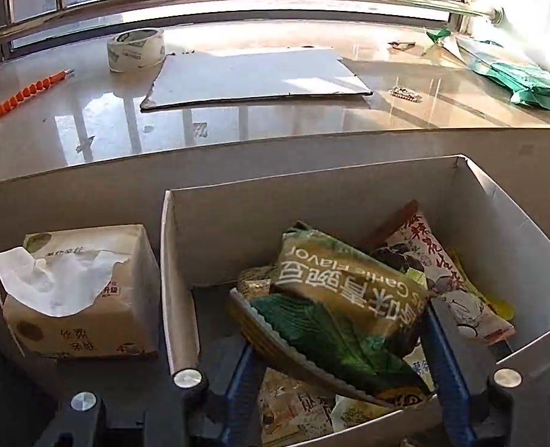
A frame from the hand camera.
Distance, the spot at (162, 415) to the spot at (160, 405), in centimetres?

roughly 0.4 centimetres

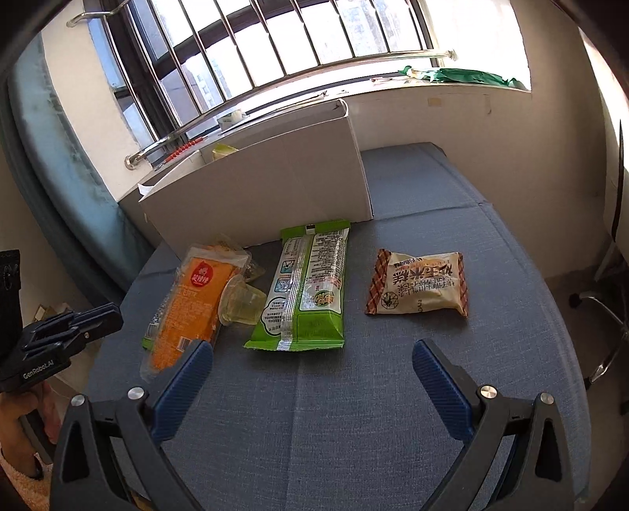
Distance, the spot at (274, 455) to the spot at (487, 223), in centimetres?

roughly 28.2 centimetres

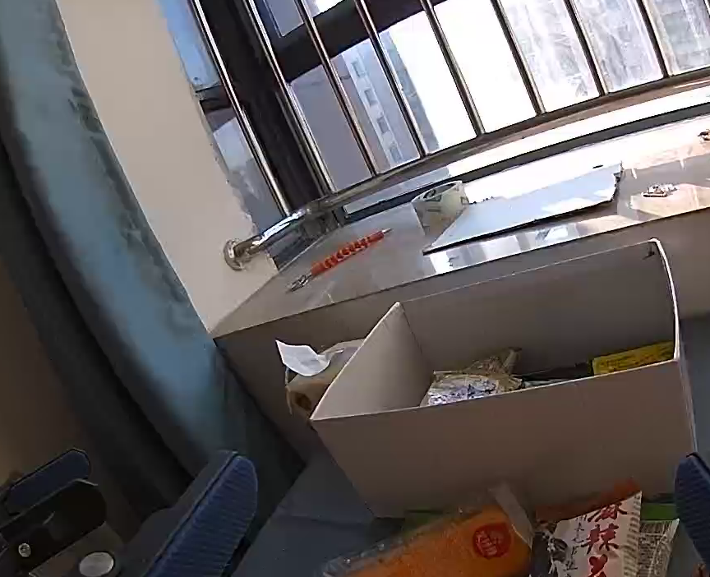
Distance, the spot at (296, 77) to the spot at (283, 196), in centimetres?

roughly 28.3 centimetres

